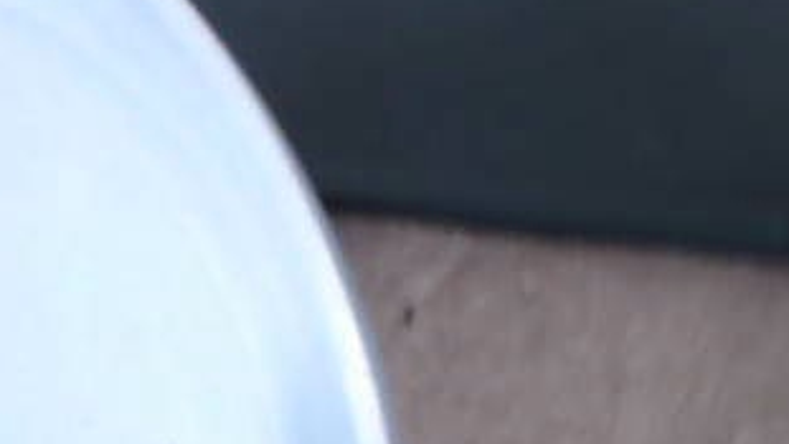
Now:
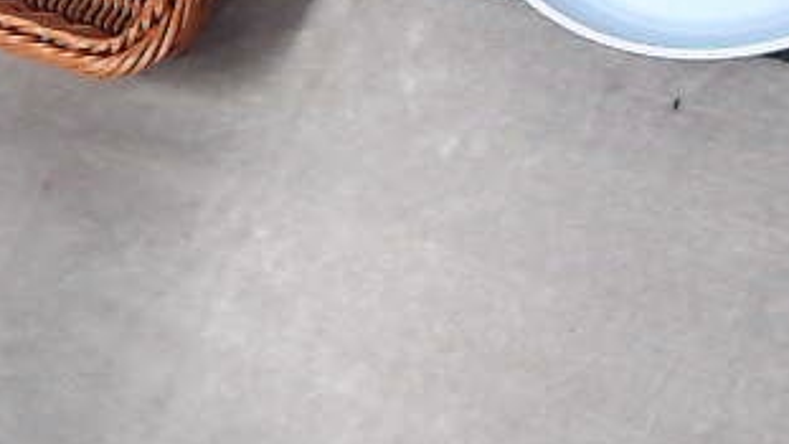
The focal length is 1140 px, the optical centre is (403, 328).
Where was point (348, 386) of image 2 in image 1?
out of view
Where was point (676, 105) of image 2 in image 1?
[408, 317]
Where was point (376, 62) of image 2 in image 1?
hidden
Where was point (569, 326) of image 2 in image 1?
out of view
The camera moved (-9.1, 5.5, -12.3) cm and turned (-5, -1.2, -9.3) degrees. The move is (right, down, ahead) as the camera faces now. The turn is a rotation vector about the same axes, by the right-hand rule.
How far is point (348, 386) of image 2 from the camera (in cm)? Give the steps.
Match in image 1: out of view, so can't triangulate
Depth: about 43.5 cm
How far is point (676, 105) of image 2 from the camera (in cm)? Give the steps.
Match in image 1: (408, 317)
Lens distortion: small
Without the rotation = (408, 317) rotated by (5, 1.2, 9.3) degrees = (442, 220)
Shift in x = 442 - 676 = -234 px
Pixels from centre = 442 - 403 = 39 px
Depth = (focal length * move right - pixels from centre * move ahead) / shift = (1140 * (-9.1) - 39 * (-12.3)) / (-234) = (-10374 - (-479.7)) / (-234) = -9894.3 / (-234) = 42.3 cm
